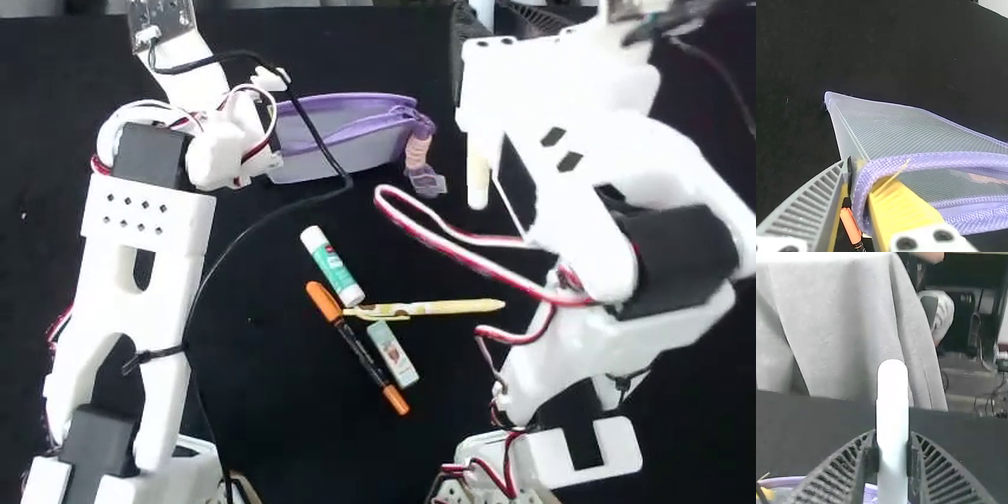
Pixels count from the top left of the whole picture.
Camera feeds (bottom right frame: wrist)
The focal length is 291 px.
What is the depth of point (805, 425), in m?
0.533
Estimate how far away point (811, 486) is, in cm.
9.4
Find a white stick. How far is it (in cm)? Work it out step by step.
Location: (893, 400)
Opposite edges: (879, 453), (906, 453)
Apparent span = 906 - 879 = 27 px
Real span: about 1.2 cm
Depth = focal length * real span / apparent span = 291 * 1.2 / 27 = 12.9 cm
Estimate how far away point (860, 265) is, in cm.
59.1
